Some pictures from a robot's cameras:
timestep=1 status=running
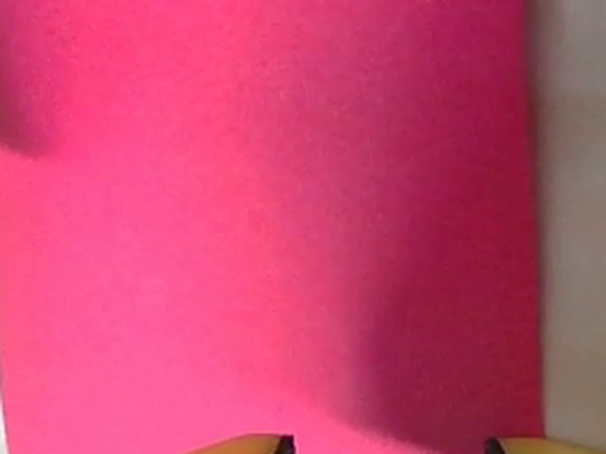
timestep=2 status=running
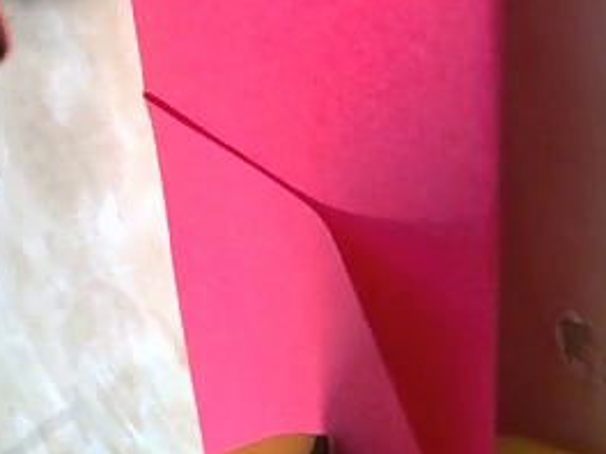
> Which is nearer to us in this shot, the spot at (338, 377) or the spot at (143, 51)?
The spot at (338, 377) is closest.
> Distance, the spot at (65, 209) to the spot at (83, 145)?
Close to 2.3 cm.
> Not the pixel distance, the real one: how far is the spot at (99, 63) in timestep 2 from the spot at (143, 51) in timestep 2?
I'd say 1.9 cm.
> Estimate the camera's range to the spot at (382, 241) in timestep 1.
The camera is 9.3 cm from the spot at (382, 241) in timestep 1.
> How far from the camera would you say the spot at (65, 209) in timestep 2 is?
Close to 19.2 cm.
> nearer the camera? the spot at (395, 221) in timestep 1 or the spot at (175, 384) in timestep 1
The spot at (395, 221) in timestep 1 is the nearer one.
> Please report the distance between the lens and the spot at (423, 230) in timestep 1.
8.9 cm from the camera.
